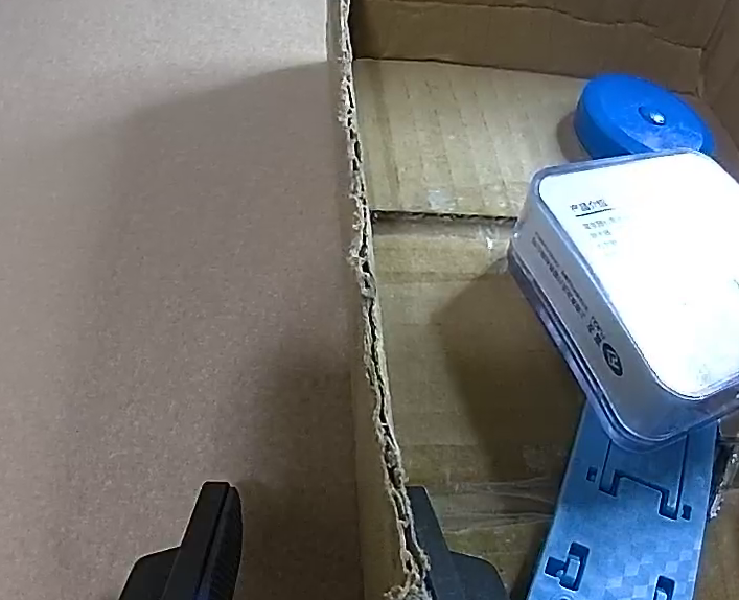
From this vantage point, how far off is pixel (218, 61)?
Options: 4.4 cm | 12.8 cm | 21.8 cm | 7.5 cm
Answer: 21.8 cm
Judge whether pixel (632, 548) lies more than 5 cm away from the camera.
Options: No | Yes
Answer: Yes
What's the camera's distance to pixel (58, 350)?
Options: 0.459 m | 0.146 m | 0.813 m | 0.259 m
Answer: 0.146 m
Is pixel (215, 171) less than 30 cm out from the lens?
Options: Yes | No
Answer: Yes
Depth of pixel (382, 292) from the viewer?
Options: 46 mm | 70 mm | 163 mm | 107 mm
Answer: 163 mm
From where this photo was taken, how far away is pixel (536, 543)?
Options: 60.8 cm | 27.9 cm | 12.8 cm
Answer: 12.8 cm
